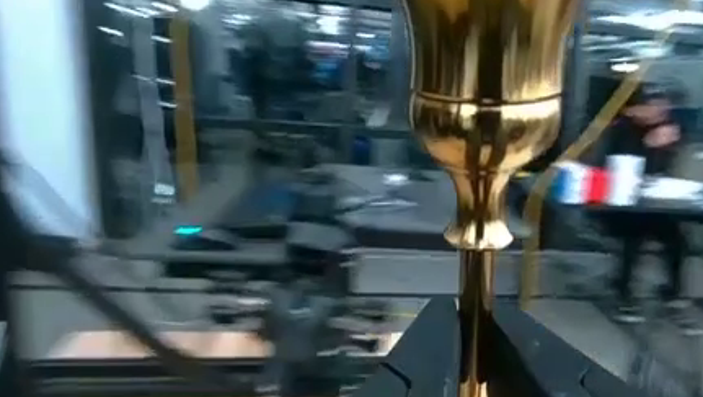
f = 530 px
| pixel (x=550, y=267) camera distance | 11.9 ft. |
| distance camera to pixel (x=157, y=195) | 11.5 ft. |
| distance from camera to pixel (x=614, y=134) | 9.3 ft. |
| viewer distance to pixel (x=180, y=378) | 2.4 ft. |
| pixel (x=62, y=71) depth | 9.9 ft. |
